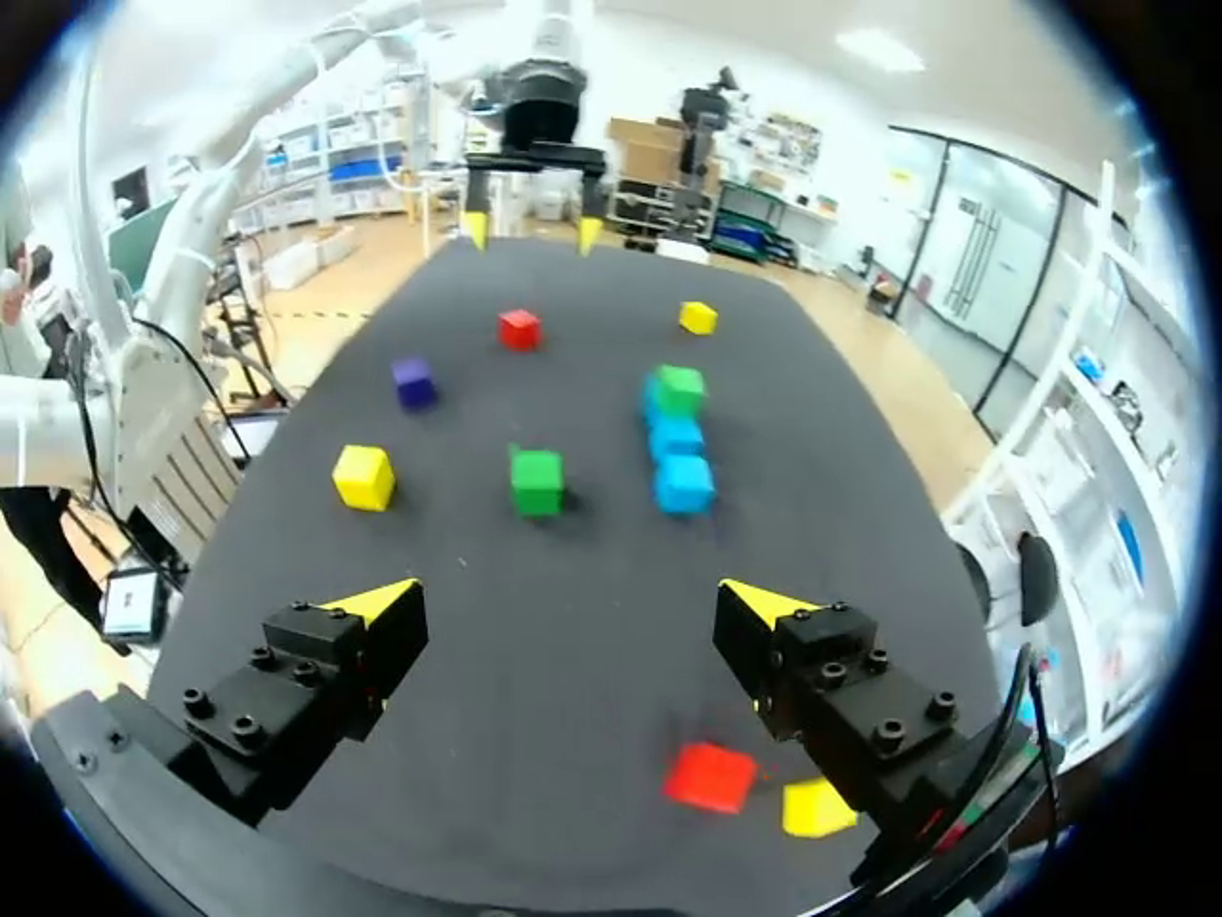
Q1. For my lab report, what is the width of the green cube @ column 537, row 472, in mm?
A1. 31 millimeters.

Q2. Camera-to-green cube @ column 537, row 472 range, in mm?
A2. 259 millimeters.

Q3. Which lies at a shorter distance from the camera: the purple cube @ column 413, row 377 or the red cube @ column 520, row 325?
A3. The purple cube.

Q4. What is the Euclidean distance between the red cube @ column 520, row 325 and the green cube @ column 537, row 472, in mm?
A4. 197 millimeters.

